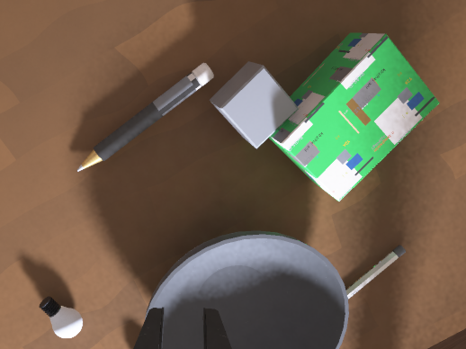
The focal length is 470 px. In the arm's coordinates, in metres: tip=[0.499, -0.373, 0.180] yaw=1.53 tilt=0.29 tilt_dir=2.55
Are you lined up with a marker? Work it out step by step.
Marker: at (149, 115)
Going straight down, the gripper lands at: (142, 149)
Gap right in the picture: about 0.005 m
Gap up in the picture: about 0.027 m
Picture right, in the arm's axes = (cos(yaw), sin(yaw)) = (cos(1.53), sin(1.53)) = (0.041, 0.999)
Picture up, in the arm's axes = (-sin(yaw), cos(yaw)) = (-0.999, 0.041)
Move = gap right * picture right + gap up * picture up = 0.005 * (0.041, 0.999) + 0.027 * (-0.999, 0.041) = (-0.027, 0.006) m
Goal = tip + move = (0.499, -0.373) + (-0.027, 0.006) = (0.472, -0.367) m
Distance to move = sqrt((-0.027)^2 + 0.006^2) = 0.028 m
Lined up (within 0.02 m)? 0.028 >= 0.02, so no
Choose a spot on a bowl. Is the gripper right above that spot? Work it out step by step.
Bowl: at (258, 311)
Going straight down, the gripper lands at: (142, 149)
Gap right in the picture: about 0.099 m
Gap up in the picture: about -0.145 m
Picture right, in the arm's axes = (cos(yaw), sin(yaw)) = (cos(1.53), sin(1.53)) = (0.041, 0.999)
Picture up, in the arm's axes = (-sin(yaw), cos(yaw)) = (-0.999, 0.041)
Move = gap right * picture right + gap up * picture up = 0.099 * (0.041, 0.999) + (-0.145) * (-0.999, 0.041) = (0.149, 0.093) m
Goal = tip + move = (0.499, -0.373) + (0.149, 0.093) = (0.648, -0.280) m
Distance to move = sqrt(0.149^2 + 0.093^2) = 0.176 m
Lined up (within 0.02 m)? 0.176 >= 0.02, so no
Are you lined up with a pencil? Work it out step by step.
Pencil: at (375, 271)
Going straight down, the gripper lands at: (142, 149)
Gap right in the picture: about 0.202 m
Gap up in the picture: about -0.110 m
Picture right, in the arm's axes = (cos(yaw), sin(yaw)) = (cos(1.53), sin(1.53)) = (0.041, 0.999)
Picture up, in the arm's axes = (-sin(yaw), cos(yaw)) = (-0.999, 0.041)
Move = gap right * picture right + gap up * picture up = 0.202 * (0.041, 0.999) + (-0.110) * (-0.999, 0.041) = (0.118, 0.197) m
Goal = tip + move = (0.499, -0.373) + (0.118, 0.197) = (0.617, -0.176) m
Distance to move = sqrt(0.118^2 + 0.197^2) = 0.230 m
Lined up (within 0.02 m)? 0.230 >= 0.02, so no
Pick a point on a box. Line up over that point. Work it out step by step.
Box: at (353, 111)
Going straight down, the gripper lands at: (142, 149)
Gap right in the picture: about 0.136 m
Gap up in the picture: about 0.036 m
Picture right, in the arm's axes = (cos(yaw), sin(yaw)) = (cos(1.53), sin(1.53)) = (0.041, 0.999)
Picture up, in the arm's axes = (-sin(yaw), cos(yaw)) = (-0.999, 0.041)
Move = gap right * picture right + gap up * picture up = 0.136 * (0.041, 0.999) + 0.036 * (-0.999, 0.041) = (-0.030, 0.137) m
Goal = tip + move = (0.499, -0.373) + (-0.030, 0.137) = (0.469, -0.236) m
Distance to move = sqrt((-0.030)^2 + 0.137^2) = 0.140 m
Lined up already (within 0.02 m)? 0.140 >= 0.02, so no
